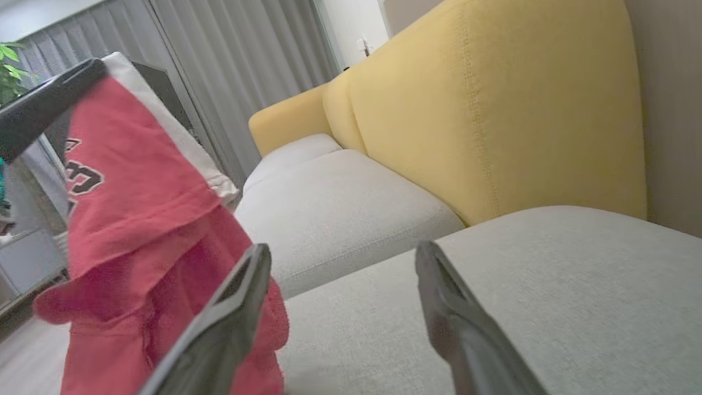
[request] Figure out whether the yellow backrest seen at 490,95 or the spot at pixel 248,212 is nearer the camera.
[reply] yellow backrest seen at 490,95
